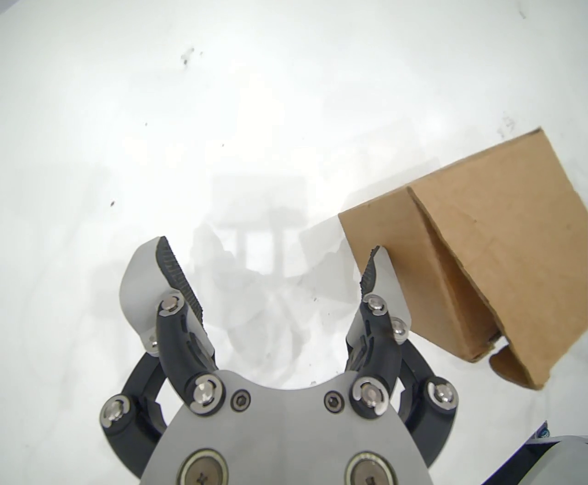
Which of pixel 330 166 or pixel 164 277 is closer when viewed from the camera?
pixel 164 277

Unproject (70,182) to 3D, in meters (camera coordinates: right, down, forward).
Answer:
(-0.144, -0.044, 0.139)

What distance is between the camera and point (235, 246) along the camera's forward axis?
152 mm

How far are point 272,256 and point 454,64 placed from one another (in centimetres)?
22.0

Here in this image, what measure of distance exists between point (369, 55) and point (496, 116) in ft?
0.407

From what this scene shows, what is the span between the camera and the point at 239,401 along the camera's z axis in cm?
5.9

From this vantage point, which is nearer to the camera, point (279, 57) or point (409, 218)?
point (409, 218)

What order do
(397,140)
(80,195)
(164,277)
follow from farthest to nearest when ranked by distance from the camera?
(397,140), (80,195), (164,277)

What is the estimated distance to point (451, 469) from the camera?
17.9 cm

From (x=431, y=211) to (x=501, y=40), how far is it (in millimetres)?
250

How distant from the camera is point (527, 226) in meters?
0.083

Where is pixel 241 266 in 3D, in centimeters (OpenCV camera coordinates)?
(-3.1, 1.3, 15.3)

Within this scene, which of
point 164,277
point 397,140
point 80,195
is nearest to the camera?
point 164,277

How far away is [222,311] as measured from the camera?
0.152 metres

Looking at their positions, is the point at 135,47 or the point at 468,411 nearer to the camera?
the point at 135,47

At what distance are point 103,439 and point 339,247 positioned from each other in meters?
0.222

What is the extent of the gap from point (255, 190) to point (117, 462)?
8.84 inches

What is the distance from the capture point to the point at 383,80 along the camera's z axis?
6.37 inches

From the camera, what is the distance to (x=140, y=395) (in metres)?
0.073

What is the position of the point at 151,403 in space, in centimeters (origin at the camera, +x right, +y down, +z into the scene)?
(-4.8, 5.5, 7.5)

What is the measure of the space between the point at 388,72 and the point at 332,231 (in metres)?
0.132

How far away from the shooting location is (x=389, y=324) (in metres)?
0.080

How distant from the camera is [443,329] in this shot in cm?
9.4
